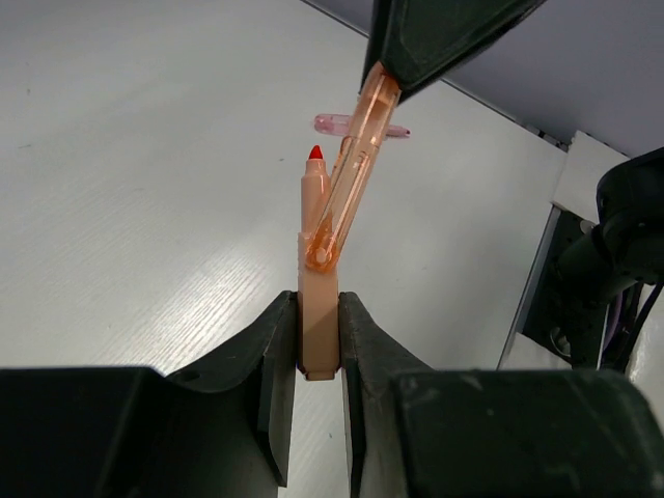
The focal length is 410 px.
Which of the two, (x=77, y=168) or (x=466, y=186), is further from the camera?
(x=466, y=186)

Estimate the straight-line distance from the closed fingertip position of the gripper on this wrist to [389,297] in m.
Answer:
0.221

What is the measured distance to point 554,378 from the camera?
3.4 centimetres

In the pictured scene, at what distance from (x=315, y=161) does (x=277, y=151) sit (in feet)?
0.988

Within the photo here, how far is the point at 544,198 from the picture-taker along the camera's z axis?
0.495 m

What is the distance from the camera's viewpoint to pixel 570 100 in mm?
586

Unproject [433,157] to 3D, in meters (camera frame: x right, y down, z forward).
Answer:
(0.118, -0.117, 0.486)

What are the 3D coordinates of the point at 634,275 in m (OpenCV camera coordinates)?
(0.258, 0.018, 0.346)

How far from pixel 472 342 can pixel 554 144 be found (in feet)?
1.322

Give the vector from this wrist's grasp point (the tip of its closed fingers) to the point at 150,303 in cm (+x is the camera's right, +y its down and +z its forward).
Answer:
(-13.3, 2.1, 15.6)

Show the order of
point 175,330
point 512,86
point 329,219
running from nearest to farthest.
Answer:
1. point 329,219
2. point 175,330
3. point 512,86

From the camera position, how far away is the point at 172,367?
0.935 feet

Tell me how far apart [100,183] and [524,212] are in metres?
0.443

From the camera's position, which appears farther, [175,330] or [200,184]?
[200,184]

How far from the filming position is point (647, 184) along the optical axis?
0.319 metres

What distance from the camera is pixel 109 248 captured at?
12.66 inches

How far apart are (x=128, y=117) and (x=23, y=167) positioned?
0.105 m

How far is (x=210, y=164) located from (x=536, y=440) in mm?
404

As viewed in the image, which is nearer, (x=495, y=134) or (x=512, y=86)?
(x=495, y=134)

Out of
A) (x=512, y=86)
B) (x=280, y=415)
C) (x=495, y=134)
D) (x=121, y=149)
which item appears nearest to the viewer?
(x=280, y=415)

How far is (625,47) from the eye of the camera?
51.6cm

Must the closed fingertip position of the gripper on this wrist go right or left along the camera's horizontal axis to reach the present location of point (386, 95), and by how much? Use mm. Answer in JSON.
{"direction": "right", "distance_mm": 23}

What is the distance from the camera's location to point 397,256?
0.390m

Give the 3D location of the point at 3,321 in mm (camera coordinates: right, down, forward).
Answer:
(-226, 45, 273)

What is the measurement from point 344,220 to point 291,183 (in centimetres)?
28.9

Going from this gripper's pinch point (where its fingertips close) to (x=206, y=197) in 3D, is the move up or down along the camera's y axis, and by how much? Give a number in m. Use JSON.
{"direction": "up", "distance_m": 0.069}

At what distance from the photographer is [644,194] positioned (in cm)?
31.6
